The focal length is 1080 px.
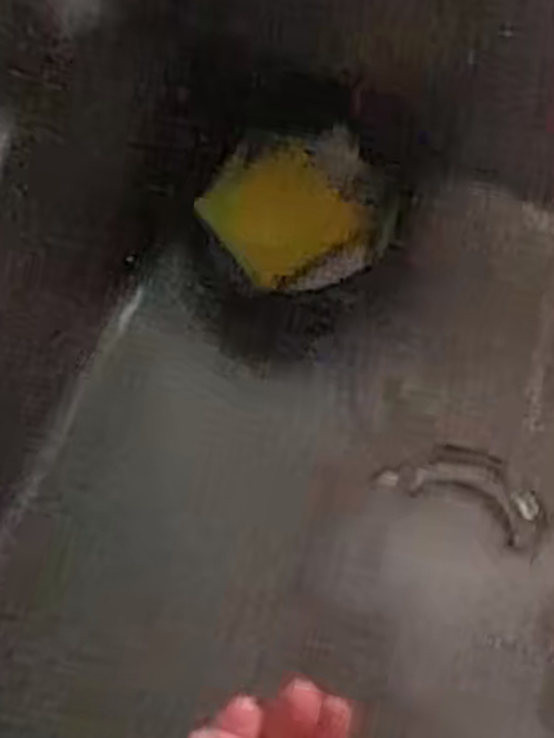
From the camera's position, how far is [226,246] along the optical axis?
0.63 metres

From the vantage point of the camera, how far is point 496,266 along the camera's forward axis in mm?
642

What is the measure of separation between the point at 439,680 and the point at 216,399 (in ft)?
0.66

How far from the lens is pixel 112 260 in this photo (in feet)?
2.00

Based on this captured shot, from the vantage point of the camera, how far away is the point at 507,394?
64.2cm

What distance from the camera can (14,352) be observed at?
0.58 meters

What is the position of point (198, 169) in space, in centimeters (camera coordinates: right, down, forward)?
(-4.4, -11.3, 61.2)

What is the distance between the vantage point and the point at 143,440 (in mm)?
620

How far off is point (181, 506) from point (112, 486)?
0.132 ft

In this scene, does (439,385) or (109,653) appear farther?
(439,385)

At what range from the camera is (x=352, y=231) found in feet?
2.11

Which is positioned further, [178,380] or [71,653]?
[178,380]

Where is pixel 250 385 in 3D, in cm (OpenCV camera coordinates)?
(-1.5, 0.9, 64.3)

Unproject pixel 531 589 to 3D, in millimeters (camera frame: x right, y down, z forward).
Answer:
(143, 124, 605)

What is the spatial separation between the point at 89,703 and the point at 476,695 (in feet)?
0.65

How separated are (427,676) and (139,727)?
0.15 metres

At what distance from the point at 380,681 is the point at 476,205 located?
27.7 centimetres

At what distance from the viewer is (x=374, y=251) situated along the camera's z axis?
2.131 feet

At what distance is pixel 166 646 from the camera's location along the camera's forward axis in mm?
587
